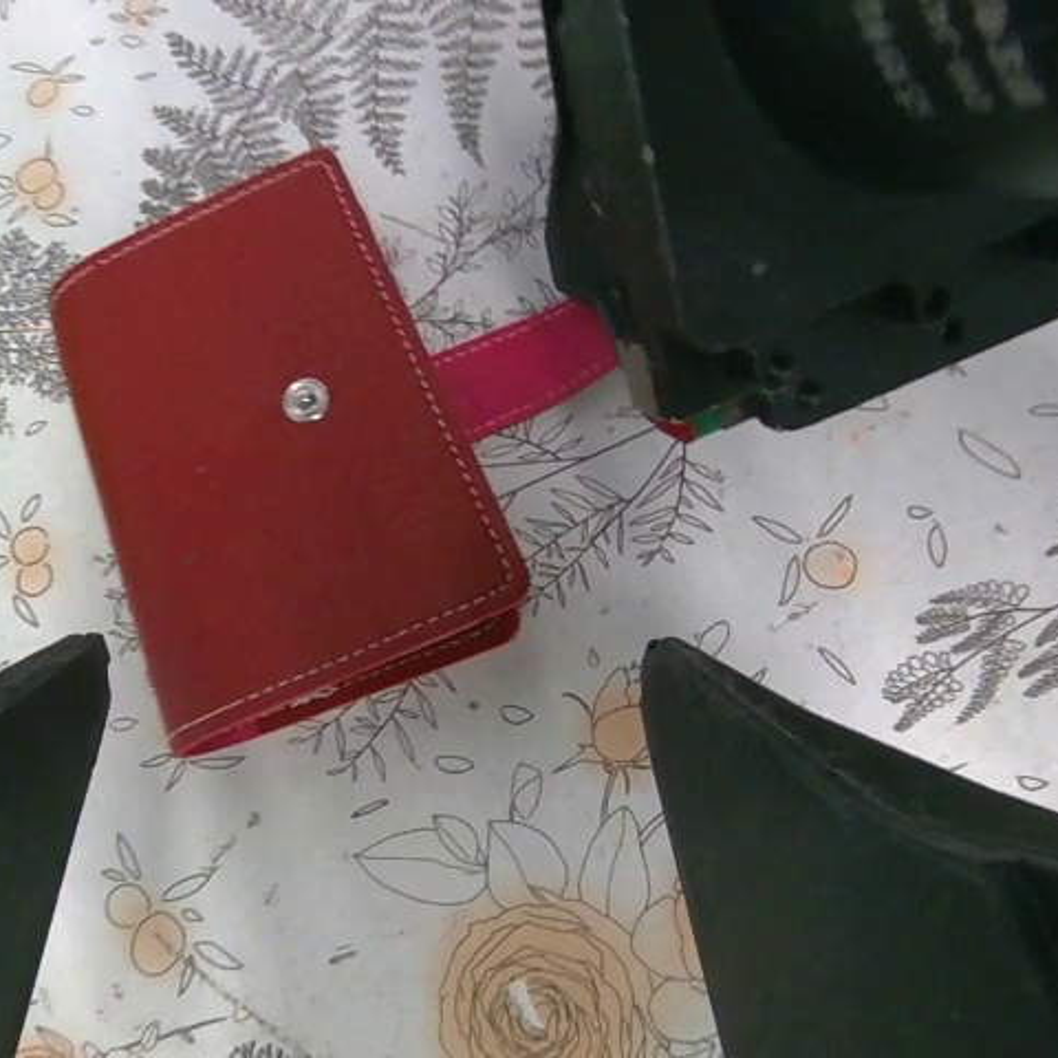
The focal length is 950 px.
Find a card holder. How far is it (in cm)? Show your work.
Pixel: (325, 574)
Edges: (104, 513), (439, 386)
Apparent span = √((439 − 104)² + (513 − 386)²) = 358 px
Actual span ≈ 7.2 cm
Depth = focal length × actual span / apparent span = 950 × 7.2 / 358 = 19.1 cm
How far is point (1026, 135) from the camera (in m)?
0.07
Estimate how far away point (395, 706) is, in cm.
19.1
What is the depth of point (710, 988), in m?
0.12
